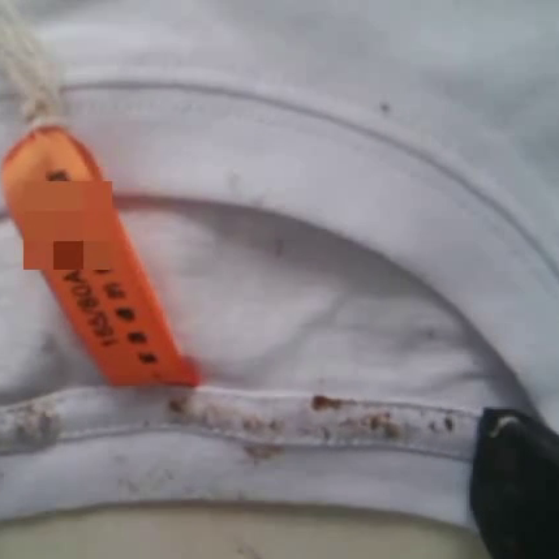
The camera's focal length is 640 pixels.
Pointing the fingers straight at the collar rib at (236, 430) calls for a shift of 0 cm right and 1 cm up.
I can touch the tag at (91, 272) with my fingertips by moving 2 cm left, 4 cm up and 1 cm back.
